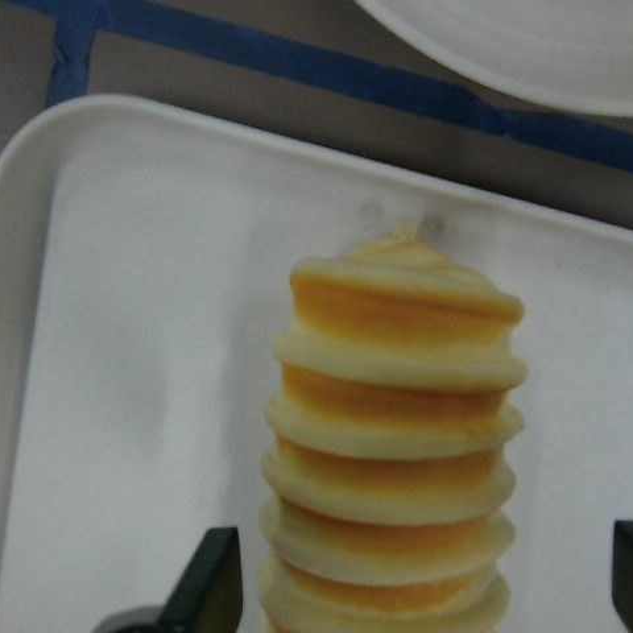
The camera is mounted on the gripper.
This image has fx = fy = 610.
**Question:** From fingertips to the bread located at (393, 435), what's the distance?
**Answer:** That's about 4.2 centimetres.

